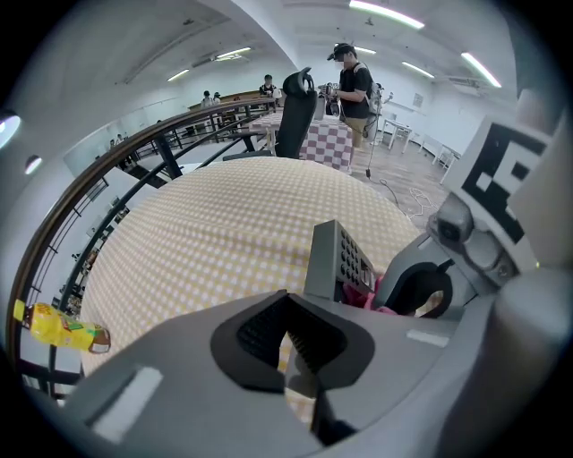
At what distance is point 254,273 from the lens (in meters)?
0.225

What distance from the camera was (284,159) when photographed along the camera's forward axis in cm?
51.2

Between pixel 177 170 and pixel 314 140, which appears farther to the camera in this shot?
pixel 314 140

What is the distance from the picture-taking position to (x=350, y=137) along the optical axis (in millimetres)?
1099

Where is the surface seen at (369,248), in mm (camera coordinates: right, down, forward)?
(171, 44, 255)

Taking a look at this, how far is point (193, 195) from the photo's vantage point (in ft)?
1.229

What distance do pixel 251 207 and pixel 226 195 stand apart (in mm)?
101

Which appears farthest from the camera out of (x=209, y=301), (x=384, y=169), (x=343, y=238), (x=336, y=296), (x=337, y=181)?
(x=384, y=169)

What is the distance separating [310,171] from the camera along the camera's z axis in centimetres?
45.0

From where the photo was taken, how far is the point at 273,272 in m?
0.227

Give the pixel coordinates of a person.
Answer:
[354,90]

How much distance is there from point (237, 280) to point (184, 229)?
0.642 ft

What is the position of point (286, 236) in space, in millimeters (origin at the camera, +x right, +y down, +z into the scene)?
(0, 19, 275)

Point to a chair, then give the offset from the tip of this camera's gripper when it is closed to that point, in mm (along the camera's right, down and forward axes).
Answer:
[295,113], offset (47, -763, 583)

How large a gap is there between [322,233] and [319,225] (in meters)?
0.014

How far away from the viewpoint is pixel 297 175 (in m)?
0.430

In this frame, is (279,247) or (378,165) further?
(378,165)

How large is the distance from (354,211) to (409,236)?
0.526 feet

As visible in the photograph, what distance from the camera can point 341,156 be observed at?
4.160ft
